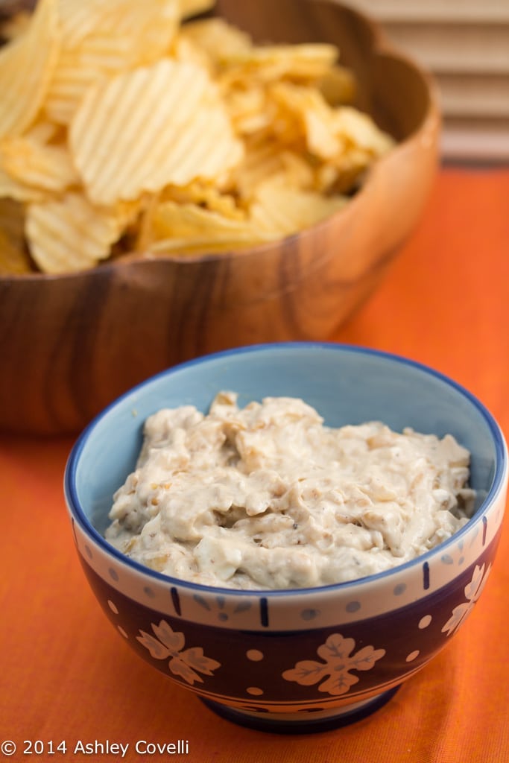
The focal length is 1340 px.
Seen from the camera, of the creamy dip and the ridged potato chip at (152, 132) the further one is the ridged potato chip.
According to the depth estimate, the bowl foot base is 339 mm from the camera.
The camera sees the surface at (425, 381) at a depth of 387 mm.
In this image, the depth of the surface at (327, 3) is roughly 640 mm.
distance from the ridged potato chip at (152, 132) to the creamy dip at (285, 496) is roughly 186 mm
